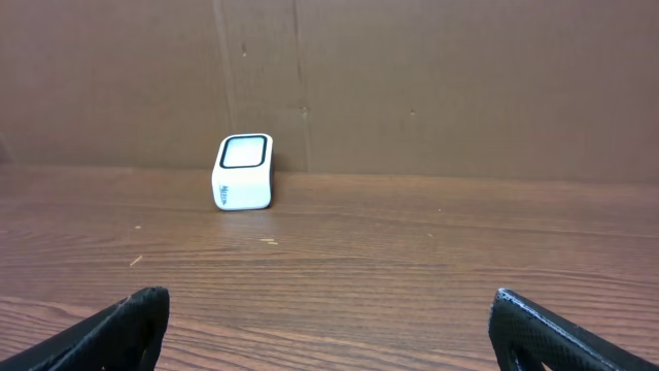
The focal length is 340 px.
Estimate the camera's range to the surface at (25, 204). The surface at (25, 204) sits 0.591m from the camera.
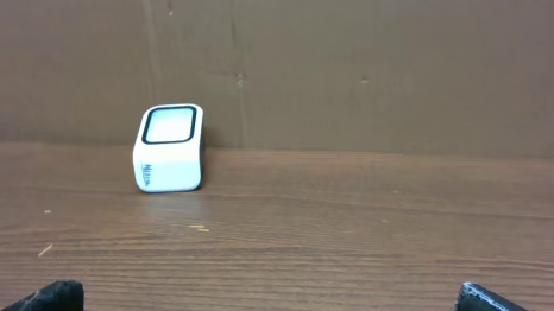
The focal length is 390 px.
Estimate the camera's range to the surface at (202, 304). The surface at (202, 304) sits 0.341m from the camera.
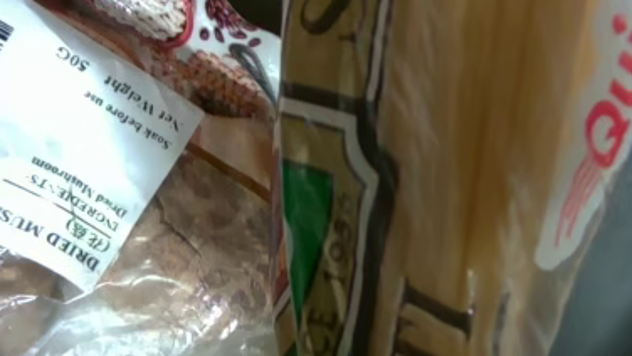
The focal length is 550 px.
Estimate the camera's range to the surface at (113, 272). The surface at (113, 272) sits 0.110m from the camera.
